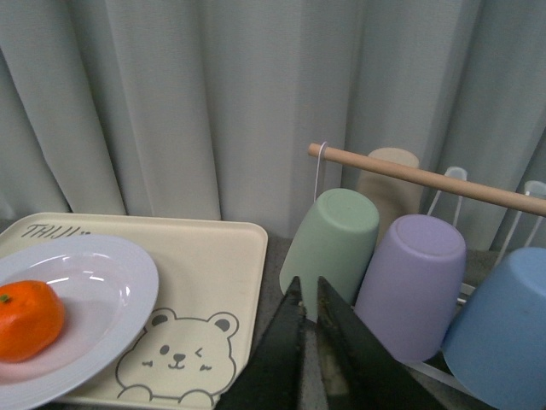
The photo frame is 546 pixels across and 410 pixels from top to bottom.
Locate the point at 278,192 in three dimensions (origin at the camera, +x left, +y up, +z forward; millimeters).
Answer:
(-7, 22, 458)

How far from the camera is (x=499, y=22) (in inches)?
14.41

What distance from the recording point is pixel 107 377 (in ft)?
1.04

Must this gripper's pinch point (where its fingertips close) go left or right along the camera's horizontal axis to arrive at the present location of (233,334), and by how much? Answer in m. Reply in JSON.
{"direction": "left", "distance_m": 0.050}

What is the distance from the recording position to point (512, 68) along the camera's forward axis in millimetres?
376

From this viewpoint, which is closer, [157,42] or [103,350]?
[103,350]

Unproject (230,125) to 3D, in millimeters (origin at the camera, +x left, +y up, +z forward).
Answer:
(53, 105, 425)

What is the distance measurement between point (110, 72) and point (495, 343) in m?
0.47

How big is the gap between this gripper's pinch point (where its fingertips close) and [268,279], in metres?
0.33

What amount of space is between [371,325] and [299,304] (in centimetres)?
21.7

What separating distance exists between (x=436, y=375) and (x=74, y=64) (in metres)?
0.50

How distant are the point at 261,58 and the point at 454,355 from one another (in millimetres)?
333

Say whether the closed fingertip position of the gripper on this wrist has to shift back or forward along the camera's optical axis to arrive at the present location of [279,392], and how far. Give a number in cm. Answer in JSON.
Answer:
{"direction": "back", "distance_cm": 4.1}

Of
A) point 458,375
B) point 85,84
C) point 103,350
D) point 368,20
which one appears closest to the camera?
point 458,375

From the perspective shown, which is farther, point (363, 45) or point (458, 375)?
point (363, 45)

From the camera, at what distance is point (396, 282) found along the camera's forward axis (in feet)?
0.81

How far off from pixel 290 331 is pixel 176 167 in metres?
0.40

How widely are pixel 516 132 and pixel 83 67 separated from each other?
513 mm

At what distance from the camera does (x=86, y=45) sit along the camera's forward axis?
1.284 feet

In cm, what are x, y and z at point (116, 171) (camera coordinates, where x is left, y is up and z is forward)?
(22.7, 5.5, 48.9)

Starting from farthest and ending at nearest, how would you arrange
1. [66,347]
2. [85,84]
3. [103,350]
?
1. [85,84]
2. [66,347]
3. [103,350]

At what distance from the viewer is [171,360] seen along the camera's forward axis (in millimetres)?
330

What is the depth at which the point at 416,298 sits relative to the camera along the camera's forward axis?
24.1 cm

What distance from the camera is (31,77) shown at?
373 millimetres

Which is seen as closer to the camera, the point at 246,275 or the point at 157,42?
the point at 157,42

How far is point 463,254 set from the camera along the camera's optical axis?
231 millimetres

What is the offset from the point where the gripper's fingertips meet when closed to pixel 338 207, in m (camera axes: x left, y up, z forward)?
(-0.045, 0.024, 0.176)
